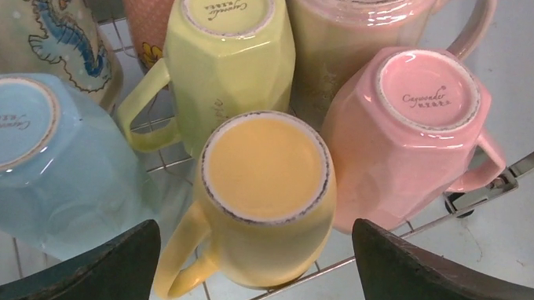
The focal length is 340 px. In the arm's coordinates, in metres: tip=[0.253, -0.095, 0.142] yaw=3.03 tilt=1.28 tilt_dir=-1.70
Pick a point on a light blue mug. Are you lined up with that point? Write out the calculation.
Light blue mug: at (40, 167)
Where the gripper would land if lowered vertically: (252, 225)
Error right in the picture ≈ -0.085 m
Error up in the picture ≈ 0.017 m
Picture right, in the arm's axes = (cos(yaw), sin(yaw)) = (cos(3.03), sin(3.03)) = (-0.994, 0.111)
Picture up, in the arm's axes = (-sin(yaw), cos(yaw)) = (-0.111, -0.994)
Move = error right × picture right + error up × picture up = -0.085 × (-0.994, 0.111) + 0.017 × (-0.111, -0.994) = (0.083, -0.026) m
Goal = tip + move = (0.253, -0.095) + (0.083, -0.026) = (0.336, -0.121) m
Distance to move = √(0.083² + (-0.026)²) = 0.087 m
Lined up (within 0.02 m)? 0.087 ≥ 0.02, so no
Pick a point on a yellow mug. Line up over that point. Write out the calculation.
Yellow mug: at (262, 207)
Where the gripper would land if lowered vertically: (252, 225)
Error right in the picture ≈ 0.004 m
Error up in the picture ≈ 0.002 m
Picture right, in the arm's axes = (cos(yaw), sin(yaw)) = (cos(3.03), sin(3.03)) = (-0.994, 0.111)
Picture up, in the arm's axes = (-sin(yaw), cos(yaw)) = (-0.111, -0.994)
Move = error right × picture right + error up × picture up = 0.004 × (-0.994, 0.111) + 0.002 × (-0.111, -0.994) = (-0.004, -0.002) m
Goal = tip + move = (0.253, -0.095) + (-0.004, -0.002) = (0.249, -0.097) m
Distance to move = √((-0.004)² + (-0.002)²) = 0.004 m
Lined up already (within 0.02 m)? 0.004 < 0.02, so yes
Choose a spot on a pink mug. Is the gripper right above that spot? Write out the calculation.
Pink mug: at (403, 133)
Where the gripper would land if lowered vertically: (252, 225)
Error right in the picture ≈ 0.063 m
Error up in the picture ≈ 0.035 m
Picture right, in the arm's axes = (cos(yaw), sin(yaw)) = (cos(3.03), sin(3.03)) = (-0.994, 0.111)
Picture up, in the arm's axes = (-sin(yaw), cos(yaw)) = (-0.111, -0.994)
Move = error right × picture right + error up × picture up = 0.063 × (-0.994, 0.111) + 0.035 × (-0.111, -0.994) = (-0.067, -0.028) m
Goal = tip + move = (0.253, -0.095) + (-0.067, -0.028) = (0.186, -0.123) m
Distance to move = √((-0.067)² + (-0.028)²) = 0.073 m
Lined up (within 0.02 m)? 0.073 ≥ 0.02, so no
